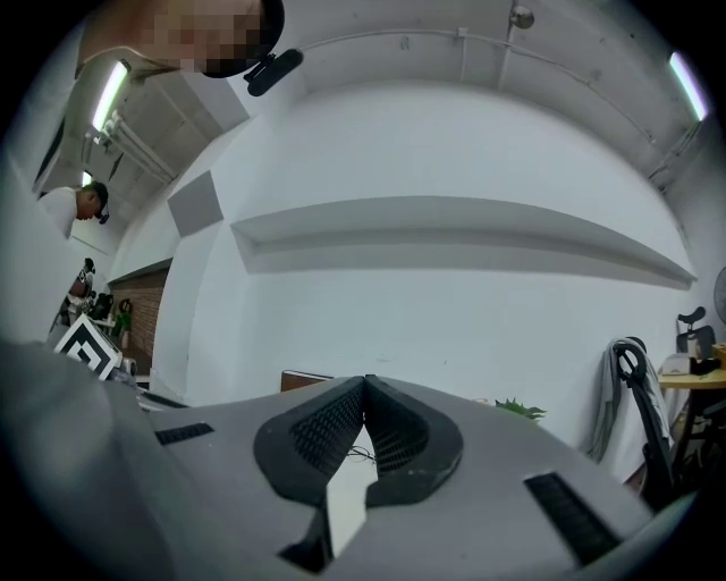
I need to know which of the surface at (361, 419) and the surface at (473, 153) is farther from the camera. -> the surface at (473, 153)
Distance from camera: which is greater, the surface at (394, 185) or the surface at (236, 156)? -> the surface at (236, 156)
Work out whether the surface at (414, 269) or the surface at (395, 204) is the more distant one. -> the surface at (414, 269)
How far is the surface at (248, 267) from where the picture was taken? -> 642 millimeters
